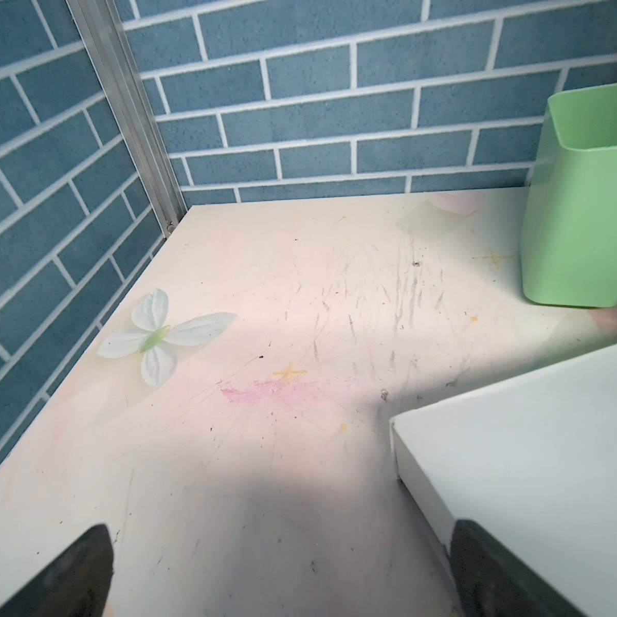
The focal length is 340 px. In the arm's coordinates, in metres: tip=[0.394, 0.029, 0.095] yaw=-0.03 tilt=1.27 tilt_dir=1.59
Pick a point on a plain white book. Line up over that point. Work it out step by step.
Plain white book: at (600, 453)
Where the gripper would land: (304, 611)
Error right in the picture ≈ 0.125 m
Error up in the picture ≈ 0.036 m
Picture right, in the arm's axes = (cos(yaw), sin(yaw)) = (cos(-0.03), sin(-0.03)) = (1.000, -0.030)
Picture up, in the arm's axes = (-sin(yaw), cos(yaw)) = (0.030, 1.000)
Move = error right × picture right + error up × picture up = 0.125 × (1.000, -0.030) + 0.036 × (0.030, 1.000) = (0.126, 0.032) m
Goal = tip + move = (0.394, 0.029) + (0.126, 0.032) = (0.520, 0.061) m
Distance to move = √(0.126² + 0.032²) = 0.130 m
Lined up to begin with (within 0.02 m)? 0.130 ≥ 0.02, so no
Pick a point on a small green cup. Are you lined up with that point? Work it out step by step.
Small green cup: at (610, 196)
Where the gripper would land: (304, 611)
Error right in the picture ≈ 0.176 m
Error up in the picture ≈ 0.142 m
Picture right, in the arm's axes = (cos(yaw), sin(yaw)) = (cos(-0.03), sin(-0.03)) = (1.000, -0.030)
Picture up, in the arm's axes = (-sin(yaw), cos(yaw)) = (0.030, 1.000)
Move = error right × picture right + error up × picture up = 0.176 × (1.000, -0.030) + 0.142 × (0.030, 1.000) = (0.180, 0.137) m
Goal = tip + move = (0.394, 0.029) + (0.180, 0.137) = (0.574, 0.166) m
Distance to move = √(0.180² + 0.137²) = 0.226 m
Lined up (within 0.02 m)? 0.226 ≥ 0.02, so no
